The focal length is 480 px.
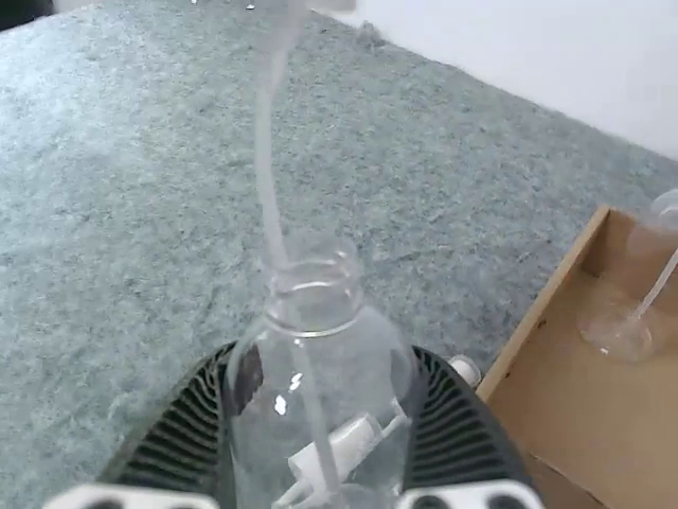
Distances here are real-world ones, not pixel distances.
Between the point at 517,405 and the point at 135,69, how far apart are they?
0.404 metres

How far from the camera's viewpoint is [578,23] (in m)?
0.396

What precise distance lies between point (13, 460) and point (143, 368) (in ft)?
0.220

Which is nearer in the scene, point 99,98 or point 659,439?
point 659,439

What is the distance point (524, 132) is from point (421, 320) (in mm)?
219

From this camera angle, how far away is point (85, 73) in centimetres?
41.3

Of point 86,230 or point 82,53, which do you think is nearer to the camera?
point 86,230

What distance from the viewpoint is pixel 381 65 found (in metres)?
0.458

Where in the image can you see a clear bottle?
(318,350)

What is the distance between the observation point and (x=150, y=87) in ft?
1.323

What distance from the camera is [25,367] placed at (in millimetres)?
245

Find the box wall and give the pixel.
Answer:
(551, 308)

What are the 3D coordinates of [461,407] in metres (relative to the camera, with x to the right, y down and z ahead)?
(0.024, 0.033, 0.102)

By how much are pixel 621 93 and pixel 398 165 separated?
210 millimetres

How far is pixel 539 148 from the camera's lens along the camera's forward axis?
0.396 metres

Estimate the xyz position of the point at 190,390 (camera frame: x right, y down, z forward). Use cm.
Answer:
(-3.4, 2.9, 10.4)

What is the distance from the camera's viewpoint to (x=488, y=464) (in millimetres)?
87

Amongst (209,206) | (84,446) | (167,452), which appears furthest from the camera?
(209,206)

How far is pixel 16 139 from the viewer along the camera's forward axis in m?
0.356
